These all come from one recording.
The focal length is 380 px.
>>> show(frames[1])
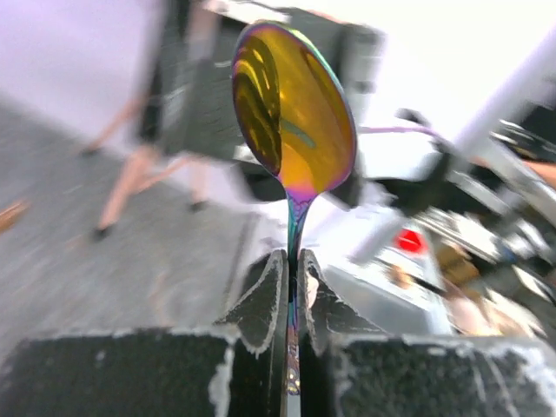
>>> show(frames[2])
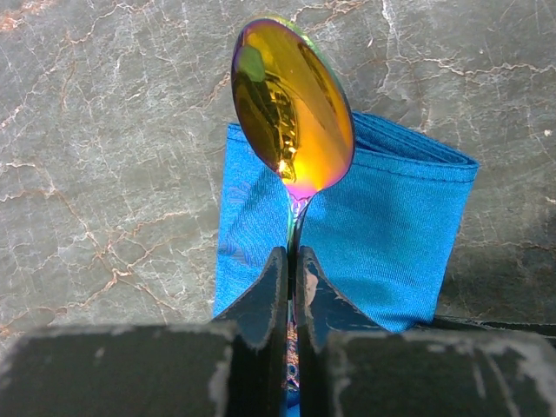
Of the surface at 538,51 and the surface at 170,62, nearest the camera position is the surface at 538,51.
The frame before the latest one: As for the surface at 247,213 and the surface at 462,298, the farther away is the surface at 462,298.
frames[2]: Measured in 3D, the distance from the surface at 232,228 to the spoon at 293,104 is 0.075 m.
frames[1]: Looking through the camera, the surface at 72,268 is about 0.583 m away.
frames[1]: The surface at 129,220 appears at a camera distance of 0.707 m.
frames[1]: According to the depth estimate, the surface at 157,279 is 0.644 m from the camera.
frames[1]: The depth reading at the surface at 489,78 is 0.671 m.
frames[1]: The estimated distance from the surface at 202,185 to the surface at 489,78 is 0.623 m.
